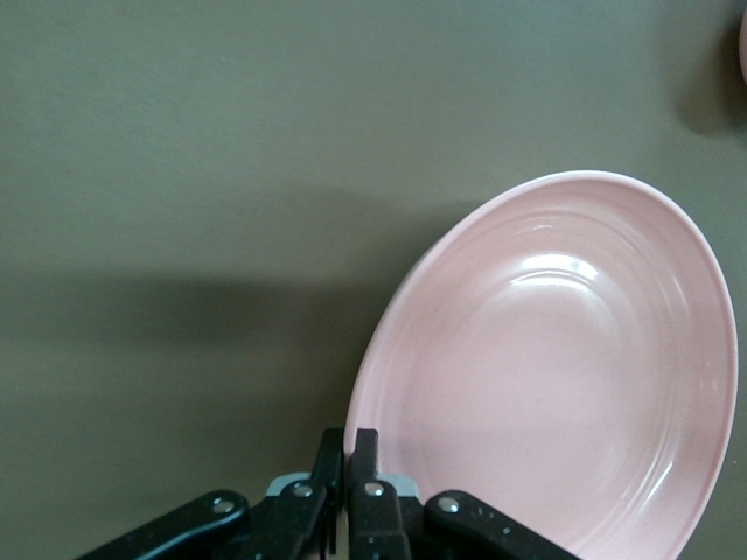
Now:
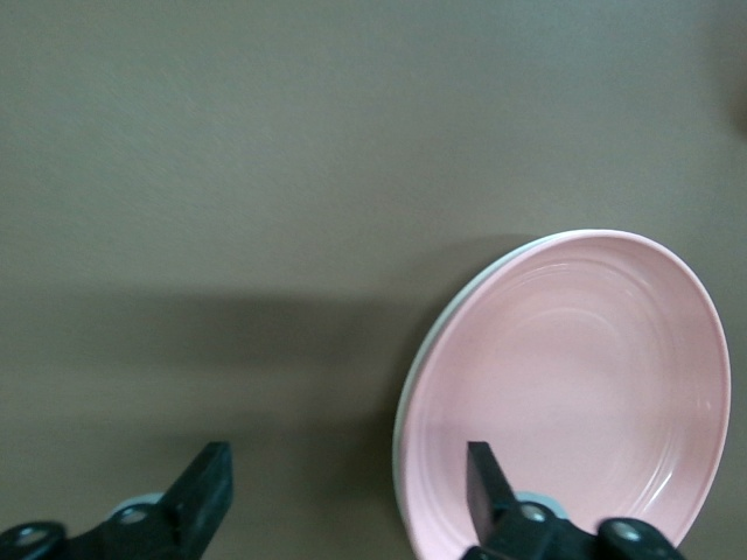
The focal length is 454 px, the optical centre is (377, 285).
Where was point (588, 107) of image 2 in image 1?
[551, 86]
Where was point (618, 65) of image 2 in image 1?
[578, 49]
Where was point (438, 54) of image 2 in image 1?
[418, 24]
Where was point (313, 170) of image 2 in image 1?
[299, 125]
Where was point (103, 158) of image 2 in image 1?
[98, 97]
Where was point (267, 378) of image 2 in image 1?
[250, 318]
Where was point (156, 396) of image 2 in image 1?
[145, 329]
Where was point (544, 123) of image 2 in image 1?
[511, 96]
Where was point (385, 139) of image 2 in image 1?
[367, 100]
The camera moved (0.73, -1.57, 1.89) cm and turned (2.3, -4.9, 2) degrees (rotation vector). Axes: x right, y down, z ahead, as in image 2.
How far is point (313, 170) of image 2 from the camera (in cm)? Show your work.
Match in image 1: (299, 125)
Lens distortion: small
Without the rotation = (299, 125) rotated by (-2.3, 4.9, -2) degrees = (334, 149)
Shift in x = 334 − 313 = 21 px
Pixels from centre = 334 − 377 = -43 px
Depth = (focal length × move right − pixels from centre × move ahead) / shift = (454 × 0.73 − (-43) × 1.89) / 21 = (331.42 − (-81.27)) / 21 = 412.69 / 21 = 19.7 cm
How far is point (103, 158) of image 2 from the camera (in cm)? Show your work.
Match in image 1: (98, 97)
Lens distortion: small
Without the rotation = (98, 97) rotated by (-2.3, 4.9, -2) degrees = (147, 135)
Shift in x = 147 − 103 = 44 px
Pixels from centre = 147 − 377 = -230 px
Depth = (focal length × move right − pixels from centre × move ahead) / shift = (454 × 0.73 − (-230) × 1.89) / 44 = (331.42 − (-434.7)) / 44 = 766.12 / 44 = 17.4 cm
